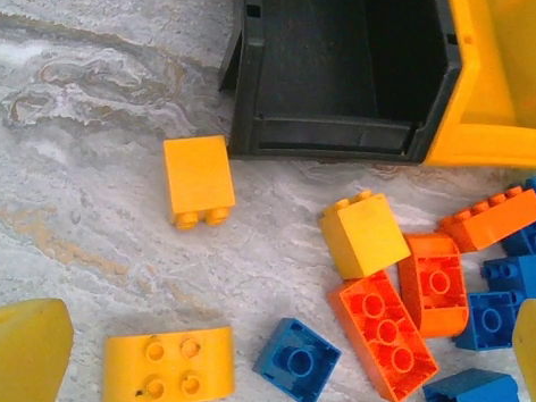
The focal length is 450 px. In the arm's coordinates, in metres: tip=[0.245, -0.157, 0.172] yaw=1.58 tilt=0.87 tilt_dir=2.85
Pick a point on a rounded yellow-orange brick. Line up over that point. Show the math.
Rounded yellow-orange brick: pixel (167, 369)
Spot straight below the gripper: (201, 328)
Error right in the image ≈ -0.014 m
Error up in the image ≈ -0.018 m
Image right, in the arm's axes = (cos(yaw), sin(yaw)) = (cos(1.58), sin(1.58)) = (-0.009, 1.000)
Image up, in the arm's axes = (-sin(yaw), cos(yaw)) = (-1.000, -0.009)
Move = error right · image right + error up · image up = -0.014 · (-0.009, 1.000) + (-0.018) · (-1.000, -0.009) = (0.018, -0.014) m
Goal = tip + move = (0.245, -0.157) + (0.018, -0.014) = (0.263, -0.171) m
Length of the move = √(0.018² + (-0.014)²) = 0.023 m
Already lined up (within 0.02 m)? 0.023 ≥ 0.02, so no
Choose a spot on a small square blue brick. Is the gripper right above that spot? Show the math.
Small square blue brick: pixel (298, 361)
Spot straight below the gripper: (201, 328)
Error right in the image ≈ 0.051 m
Error up in the image ≈ -0.015 m
Image right, in the arm's axes = (cos(yaw), sin(yaw)) = (cos(1.58), sin(1.58)) = (-0.009, 1.000)
Image up, in the arm's axes = (-sin(yaw), cos(yaw)) = (-1.000, -0.009)
Move = error right · image right + error up · image up = 0.051 · (-0.009, 1.000) + (-0.015) · (-1.000, -0.009) = (0.015, 0.051) m
Goal = tip + move = (0.245, -0.157) + (0.015, 0.051) = (0.260, -0.106) m
Length of the move = √(0.015² + 0.051²) = 0.053 m
Lined up (within 0.02 m)? 0.053 ≥ 0.02, so no
